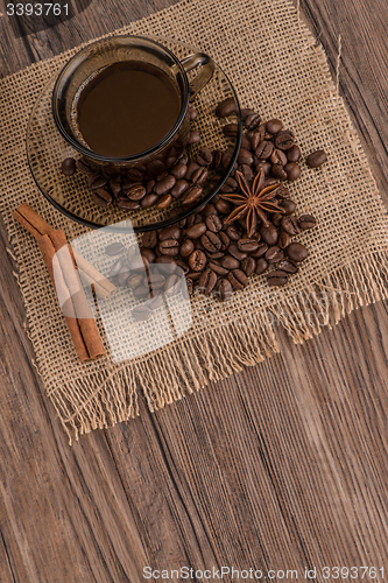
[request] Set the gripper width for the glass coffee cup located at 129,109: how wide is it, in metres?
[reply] Around 0.09 m across.
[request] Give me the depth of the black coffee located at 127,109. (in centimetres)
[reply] Close to 35 cm.
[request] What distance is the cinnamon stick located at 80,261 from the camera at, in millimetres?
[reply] Close to 396 mm.
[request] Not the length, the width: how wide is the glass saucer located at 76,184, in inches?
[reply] Best guess: 5 in.
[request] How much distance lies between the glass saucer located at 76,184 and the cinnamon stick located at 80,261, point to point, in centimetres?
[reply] Roughly 5 cm.
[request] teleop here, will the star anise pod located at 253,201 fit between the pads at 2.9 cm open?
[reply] nope
